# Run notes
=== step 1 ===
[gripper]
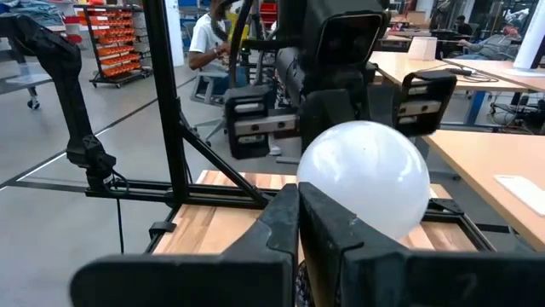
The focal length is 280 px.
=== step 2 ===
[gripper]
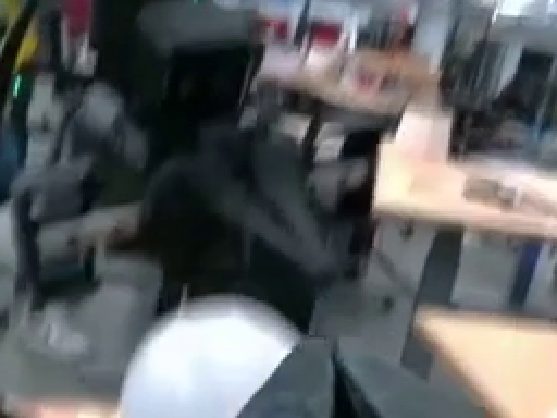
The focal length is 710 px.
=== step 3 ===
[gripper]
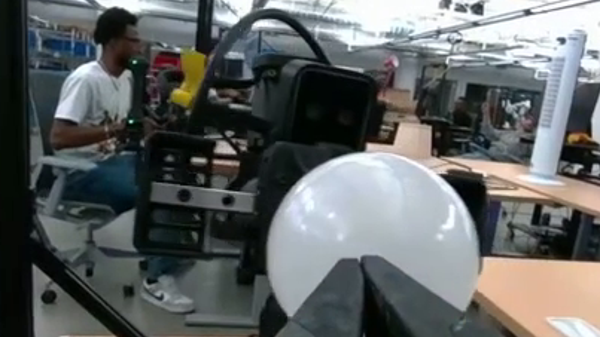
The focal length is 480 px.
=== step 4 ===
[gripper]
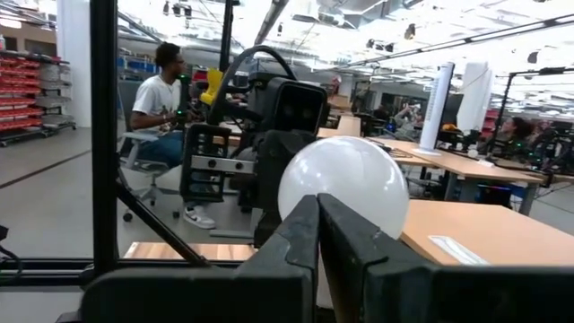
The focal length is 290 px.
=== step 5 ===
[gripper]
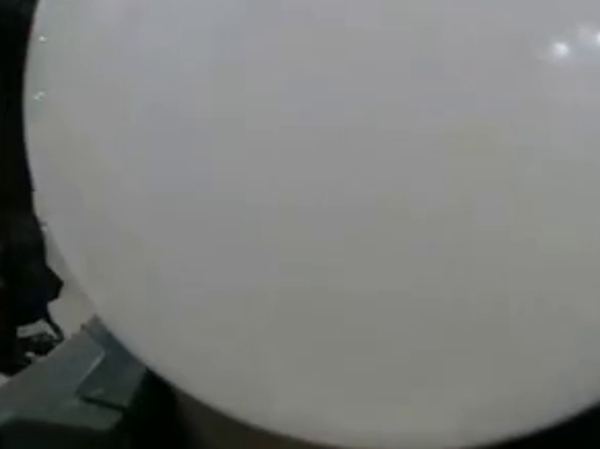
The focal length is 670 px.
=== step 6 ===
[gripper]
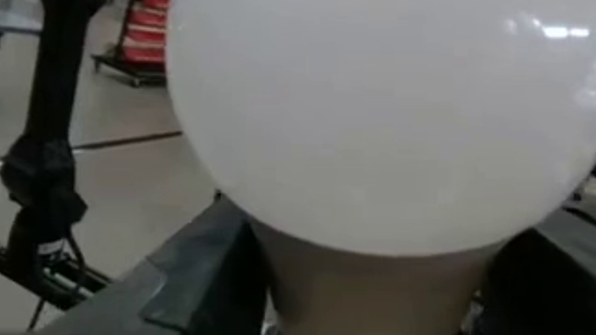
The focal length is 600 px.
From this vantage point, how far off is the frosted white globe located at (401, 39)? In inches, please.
about 2.4 in
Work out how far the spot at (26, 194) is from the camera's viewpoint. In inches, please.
about 26.9 in
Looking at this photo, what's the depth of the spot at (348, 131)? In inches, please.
about 2.5 in
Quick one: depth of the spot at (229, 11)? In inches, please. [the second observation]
about 12.7 in
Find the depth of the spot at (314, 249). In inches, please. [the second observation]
about 10.8 in
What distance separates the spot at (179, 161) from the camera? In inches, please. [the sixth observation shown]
about 135.2 in
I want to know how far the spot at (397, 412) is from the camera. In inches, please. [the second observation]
about 3.0 in
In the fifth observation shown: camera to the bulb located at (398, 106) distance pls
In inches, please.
about 2.2 in
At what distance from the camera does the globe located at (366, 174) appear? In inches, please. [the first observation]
about 5.3 in
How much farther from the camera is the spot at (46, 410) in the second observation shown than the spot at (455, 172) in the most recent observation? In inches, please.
30.8 in
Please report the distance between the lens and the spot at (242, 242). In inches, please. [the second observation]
about 11.3 in
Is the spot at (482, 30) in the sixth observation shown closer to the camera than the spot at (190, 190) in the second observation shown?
yes
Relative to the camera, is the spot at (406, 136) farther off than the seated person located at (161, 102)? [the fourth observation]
yes
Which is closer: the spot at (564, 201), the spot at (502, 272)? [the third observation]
the spot at (502, 272)
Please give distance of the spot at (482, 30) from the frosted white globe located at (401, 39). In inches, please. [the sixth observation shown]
about 0.3 in
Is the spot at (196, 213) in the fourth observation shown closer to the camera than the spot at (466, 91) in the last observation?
no
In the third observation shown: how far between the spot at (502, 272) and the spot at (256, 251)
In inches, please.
about 40.9 in
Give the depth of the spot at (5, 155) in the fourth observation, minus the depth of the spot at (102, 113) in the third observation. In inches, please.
43.6 in
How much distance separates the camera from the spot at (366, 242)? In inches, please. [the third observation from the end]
about 2.6 in
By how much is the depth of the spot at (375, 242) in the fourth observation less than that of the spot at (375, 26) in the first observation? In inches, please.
5.0 in
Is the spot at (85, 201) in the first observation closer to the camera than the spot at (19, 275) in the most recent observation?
no
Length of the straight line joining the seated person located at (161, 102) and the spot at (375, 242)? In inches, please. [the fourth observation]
about 87.7 in
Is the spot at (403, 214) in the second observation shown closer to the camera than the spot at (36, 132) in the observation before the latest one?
no
